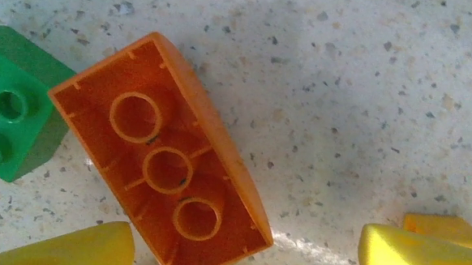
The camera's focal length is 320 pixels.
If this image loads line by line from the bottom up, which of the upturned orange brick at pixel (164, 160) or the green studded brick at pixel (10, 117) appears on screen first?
the upturned orange brick
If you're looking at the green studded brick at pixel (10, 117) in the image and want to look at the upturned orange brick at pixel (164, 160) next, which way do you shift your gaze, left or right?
right
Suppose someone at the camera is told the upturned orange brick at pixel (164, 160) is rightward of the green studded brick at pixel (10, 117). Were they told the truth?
yes
